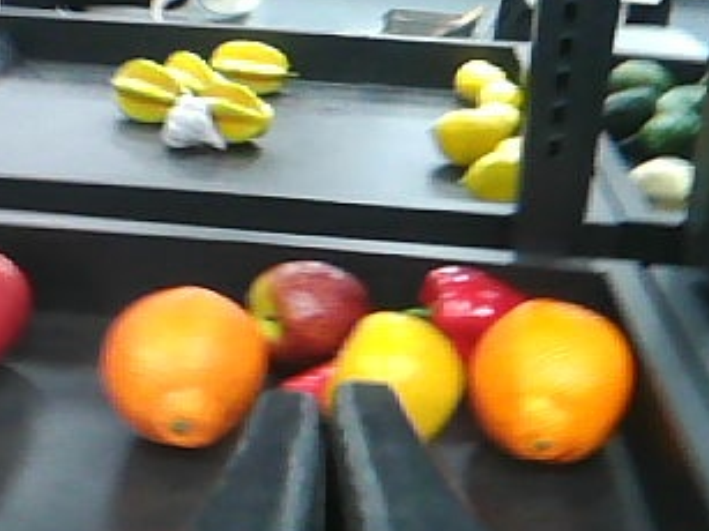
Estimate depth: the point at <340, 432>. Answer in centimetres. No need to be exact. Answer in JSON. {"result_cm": 11}
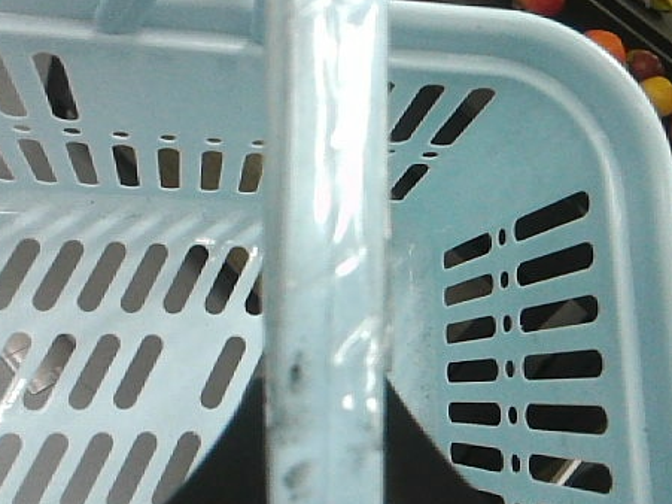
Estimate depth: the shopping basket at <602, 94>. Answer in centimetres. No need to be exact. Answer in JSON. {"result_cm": 21}
